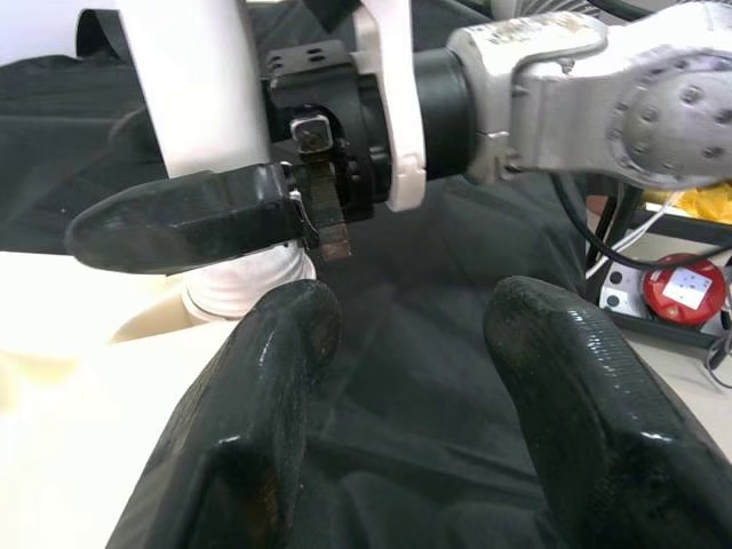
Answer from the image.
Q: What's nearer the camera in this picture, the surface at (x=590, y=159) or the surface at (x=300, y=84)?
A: The surface at (x=300, y=84).
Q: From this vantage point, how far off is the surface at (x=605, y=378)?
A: 6.1 cm.
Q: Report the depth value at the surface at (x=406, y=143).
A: 15.2 cm.
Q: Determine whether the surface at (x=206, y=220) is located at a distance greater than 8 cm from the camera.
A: Yes.
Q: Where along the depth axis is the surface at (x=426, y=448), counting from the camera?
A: 21.9 cm.
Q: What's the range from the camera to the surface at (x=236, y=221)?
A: 13.6 cm.
